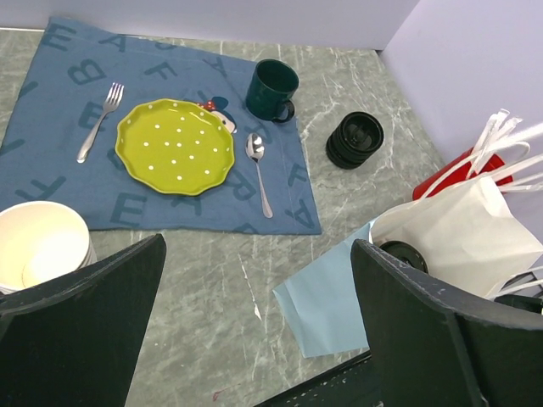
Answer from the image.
Operator: Is it the case that point column 126, row 122 is closer to the camera than point column 348, row 282? True or false?
Robot: false
Operator: Is it the case that point column 138, row 183 is closer to the camera than point column 127, row 74? True or false?
Robot: true
Operator: Is it the case that point column 158, row 203 is closer to the camera than point column 292, row 67? True or false?
Robot: true
Operator: How far into the scene is point column 122, row 140, counting from the camera in meters? Reply in plain English.
Robot: Roughly 0.537m.
